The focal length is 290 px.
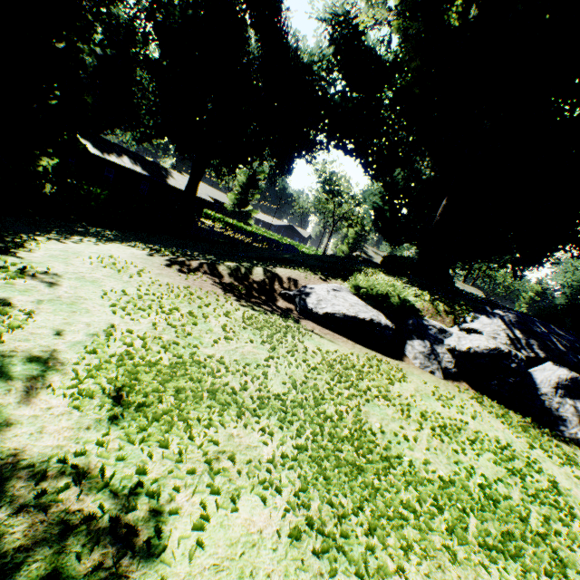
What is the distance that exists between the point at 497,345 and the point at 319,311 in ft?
20.2

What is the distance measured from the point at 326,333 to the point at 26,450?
7.91 m

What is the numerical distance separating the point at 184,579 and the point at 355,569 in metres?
1.44

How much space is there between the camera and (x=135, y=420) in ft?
10.5

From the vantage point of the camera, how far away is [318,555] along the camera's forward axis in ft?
8.28

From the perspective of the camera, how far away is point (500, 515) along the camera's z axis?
13.3 feet

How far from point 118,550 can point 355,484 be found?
254cm

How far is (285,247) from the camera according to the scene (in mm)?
35312

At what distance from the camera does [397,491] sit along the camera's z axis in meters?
3.74

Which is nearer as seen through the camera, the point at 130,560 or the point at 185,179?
the point at 130,560

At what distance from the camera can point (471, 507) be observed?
12.9 feet

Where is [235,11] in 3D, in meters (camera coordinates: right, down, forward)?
(-5.10, -25.90, 26.95)

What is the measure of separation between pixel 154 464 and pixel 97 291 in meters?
4.46

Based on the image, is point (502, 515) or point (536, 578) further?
point (502, 515)

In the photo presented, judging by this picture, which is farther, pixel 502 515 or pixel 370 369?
pixel 370 369

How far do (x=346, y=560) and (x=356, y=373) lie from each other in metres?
4.50

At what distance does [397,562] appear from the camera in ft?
9.02

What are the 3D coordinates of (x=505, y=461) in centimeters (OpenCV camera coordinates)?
(414, 330, 557)

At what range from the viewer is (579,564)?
378 centimetres

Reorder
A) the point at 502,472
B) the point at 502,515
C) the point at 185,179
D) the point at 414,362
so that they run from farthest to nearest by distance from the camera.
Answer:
the point at 185,179
the point at 414,362
the point at 502,472
the point at 502,515

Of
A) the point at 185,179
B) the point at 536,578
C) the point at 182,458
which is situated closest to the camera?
the point at 182,458

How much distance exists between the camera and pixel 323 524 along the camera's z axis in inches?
113

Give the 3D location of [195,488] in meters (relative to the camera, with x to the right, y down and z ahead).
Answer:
(-0.86, 1.81, 2.64)
